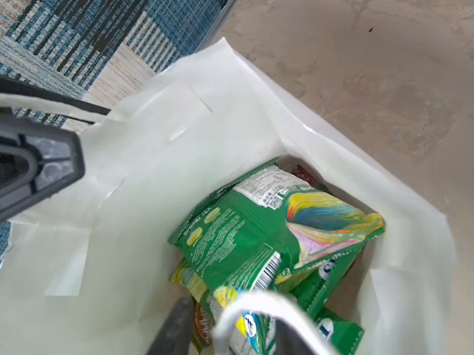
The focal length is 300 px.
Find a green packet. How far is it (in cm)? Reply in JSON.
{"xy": [269, 226], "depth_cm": 20.4}
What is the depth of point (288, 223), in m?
0.202
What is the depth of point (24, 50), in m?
0.468
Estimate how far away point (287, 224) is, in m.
0.202
